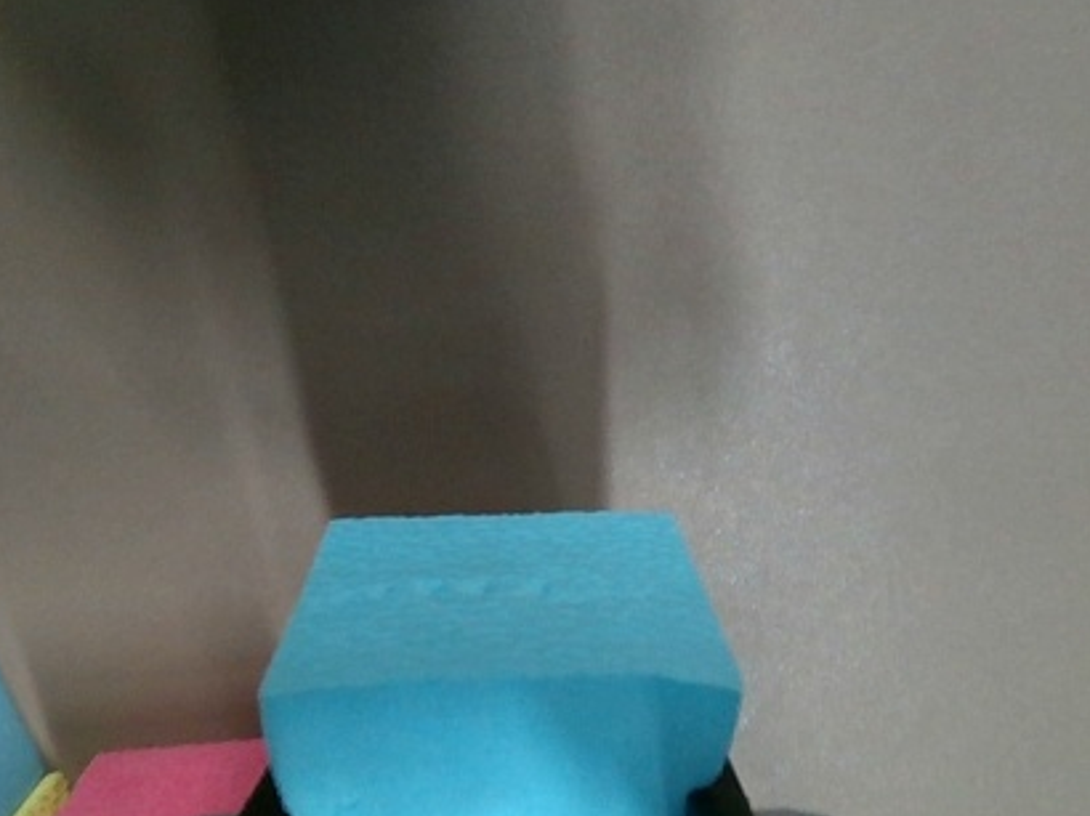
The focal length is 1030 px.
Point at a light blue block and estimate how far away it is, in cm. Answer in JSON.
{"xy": [501, 697], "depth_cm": 12.1}
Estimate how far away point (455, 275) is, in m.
0.218
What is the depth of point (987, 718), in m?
0.246
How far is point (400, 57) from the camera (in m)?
0.207
